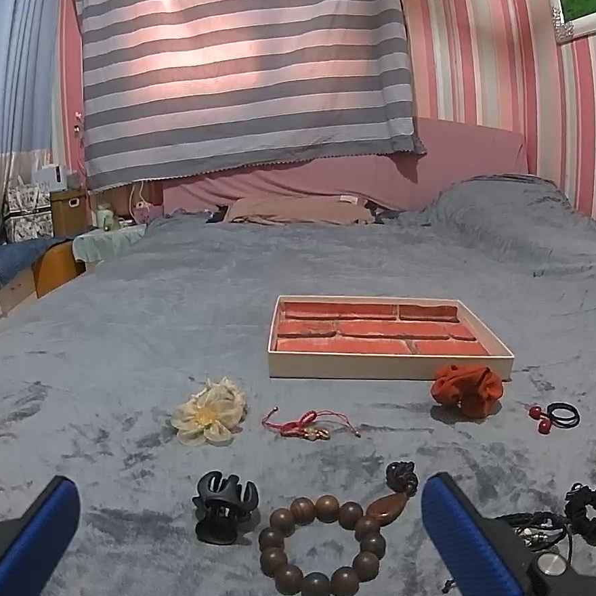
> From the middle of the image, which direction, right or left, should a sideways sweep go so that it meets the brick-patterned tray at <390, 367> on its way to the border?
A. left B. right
B.
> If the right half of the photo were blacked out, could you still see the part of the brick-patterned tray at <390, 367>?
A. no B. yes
A.
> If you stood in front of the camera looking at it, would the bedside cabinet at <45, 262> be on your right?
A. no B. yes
B.
